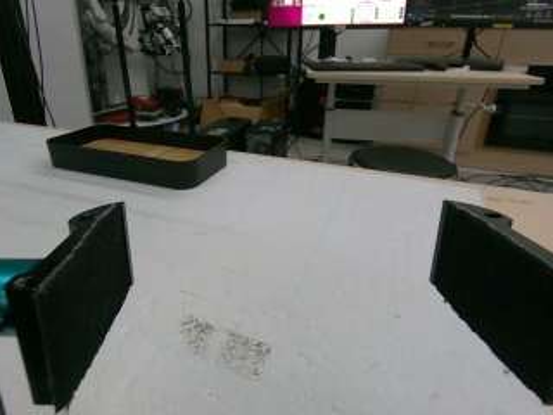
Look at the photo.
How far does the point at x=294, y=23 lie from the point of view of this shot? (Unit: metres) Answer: 1.618 metres
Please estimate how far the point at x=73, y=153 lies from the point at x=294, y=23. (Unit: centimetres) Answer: 145.5 centimetres
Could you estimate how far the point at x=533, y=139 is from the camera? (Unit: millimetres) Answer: 2302 millimetres
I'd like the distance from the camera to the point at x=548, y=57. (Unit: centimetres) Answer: 207.5 centimetres
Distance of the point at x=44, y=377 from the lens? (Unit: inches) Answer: 2.4 inches
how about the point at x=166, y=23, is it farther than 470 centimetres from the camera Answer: nope
